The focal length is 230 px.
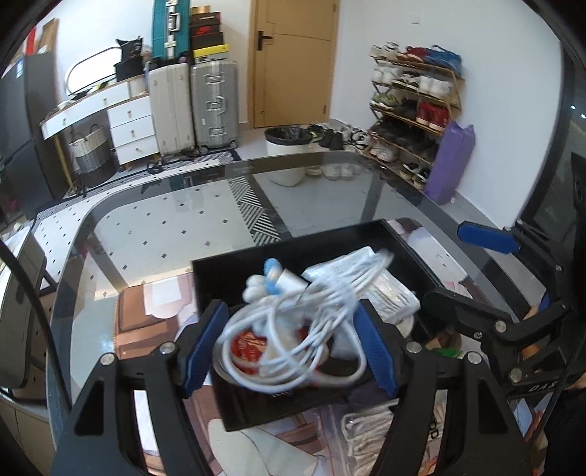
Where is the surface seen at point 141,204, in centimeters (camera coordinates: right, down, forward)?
(-28.9, -7.5, 35.8)

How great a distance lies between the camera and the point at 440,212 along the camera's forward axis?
379 millimetres

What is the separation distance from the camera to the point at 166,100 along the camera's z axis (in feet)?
3.761

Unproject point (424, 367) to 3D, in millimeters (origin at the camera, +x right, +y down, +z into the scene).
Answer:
(47, 44, 61)

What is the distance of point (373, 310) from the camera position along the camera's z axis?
0.099 metres

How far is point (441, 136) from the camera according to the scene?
1026 mm

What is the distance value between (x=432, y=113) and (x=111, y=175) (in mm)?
2368

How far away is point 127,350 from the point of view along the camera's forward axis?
0.511 feet

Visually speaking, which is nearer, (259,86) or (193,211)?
(193,211)

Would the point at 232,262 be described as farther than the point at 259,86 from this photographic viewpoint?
No

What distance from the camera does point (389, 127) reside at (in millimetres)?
1438

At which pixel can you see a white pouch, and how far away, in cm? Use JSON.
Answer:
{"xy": [388, 293], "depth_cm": 16.5}

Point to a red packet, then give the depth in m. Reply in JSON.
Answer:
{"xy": [247, 344], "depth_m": 0.156}

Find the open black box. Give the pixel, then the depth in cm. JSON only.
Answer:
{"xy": [315, 253], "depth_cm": 19.2}

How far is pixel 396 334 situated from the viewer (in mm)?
82

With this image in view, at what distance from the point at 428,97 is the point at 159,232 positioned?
1500mm

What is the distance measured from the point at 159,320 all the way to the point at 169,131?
1638 mm

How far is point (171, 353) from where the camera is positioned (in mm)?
67

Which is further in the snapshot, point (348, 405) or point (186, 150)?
point (186, 150)

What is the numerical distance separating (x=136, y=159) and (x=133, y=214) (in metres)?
1.485
